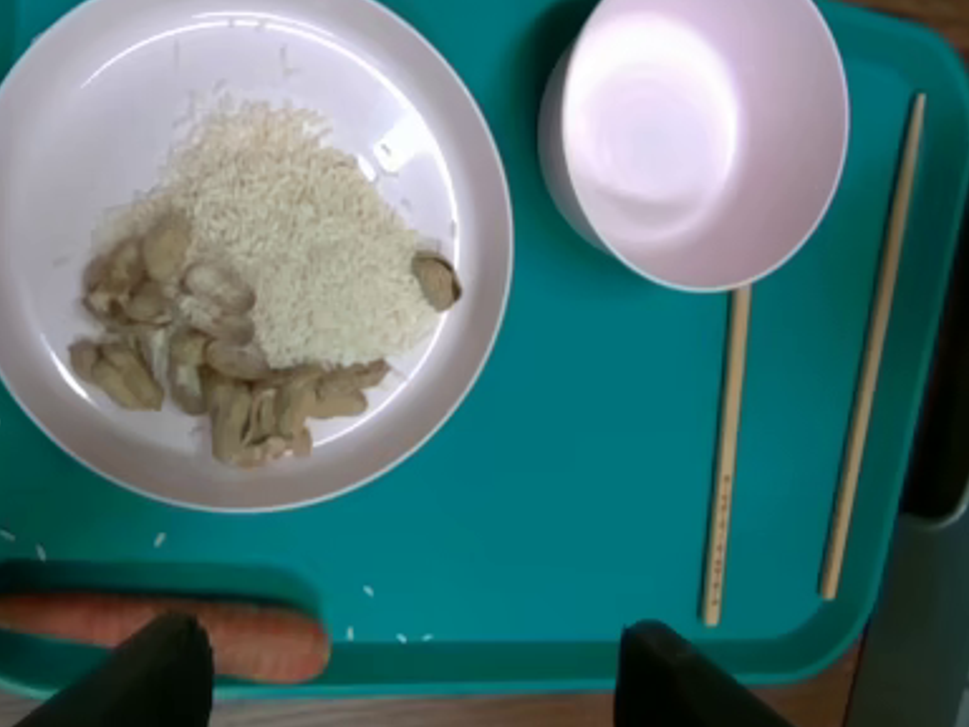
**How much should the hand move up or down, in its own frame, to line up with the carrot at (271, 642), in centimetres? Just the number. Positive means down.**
15.4

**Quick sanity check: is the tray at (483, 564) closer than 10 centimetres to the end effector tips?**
no

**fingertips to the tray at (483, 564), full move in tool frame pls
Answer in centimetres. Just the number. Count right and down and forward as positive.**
(2.9, 15.7, 20.4)

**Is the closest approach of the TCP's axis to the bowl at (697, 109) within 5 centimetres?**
no

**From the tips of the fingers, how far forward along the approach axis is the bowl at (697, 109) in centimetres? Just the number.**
27.7

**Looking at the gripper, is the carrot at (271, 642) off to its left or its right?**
left

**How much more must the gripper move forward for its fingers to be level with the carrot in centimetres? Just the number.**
15.6

